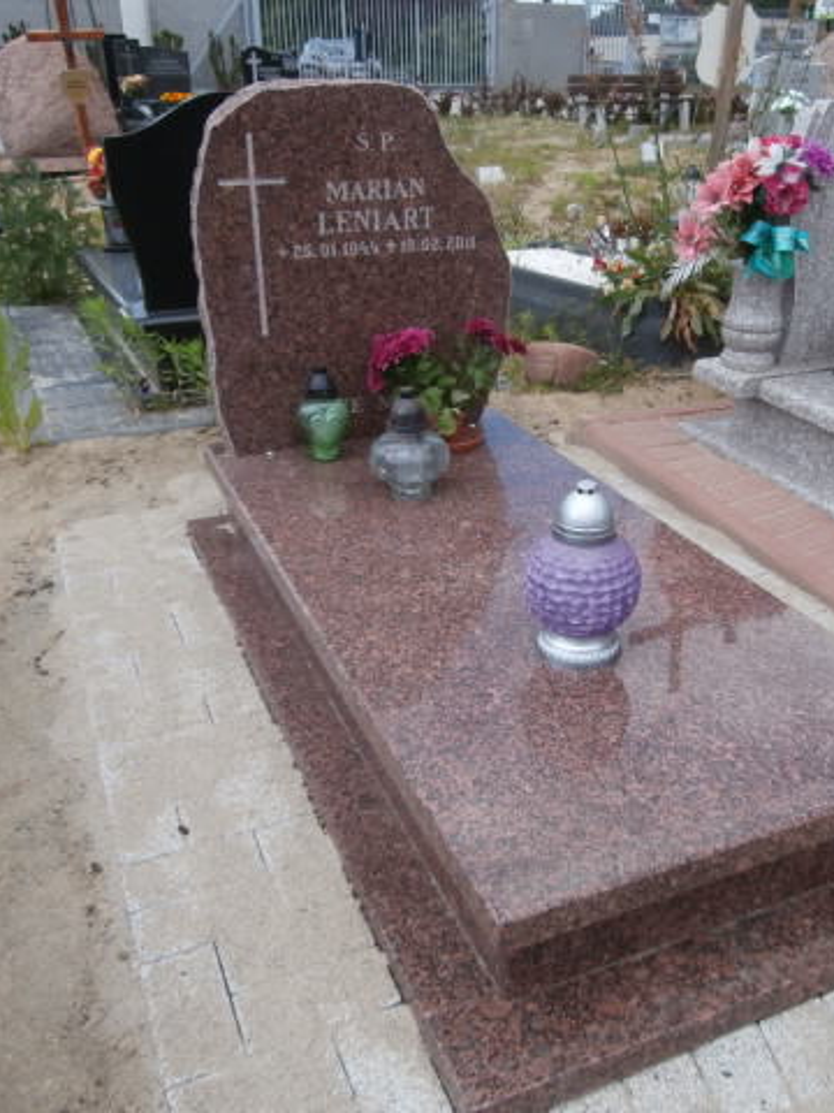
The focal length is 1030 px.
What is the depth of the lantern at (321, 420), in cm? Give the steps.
Edge pixels: (333, 377), (311, 457)
Actual size ≈ 19.3 cm
Size in pixels = sqrt((333 - 311)^2 + (457 - 377)^2) = 83 px
Distance from the camera = focal length * actual size / size in pixels = 1030 * 19.3 / 83 = 239.5 cm
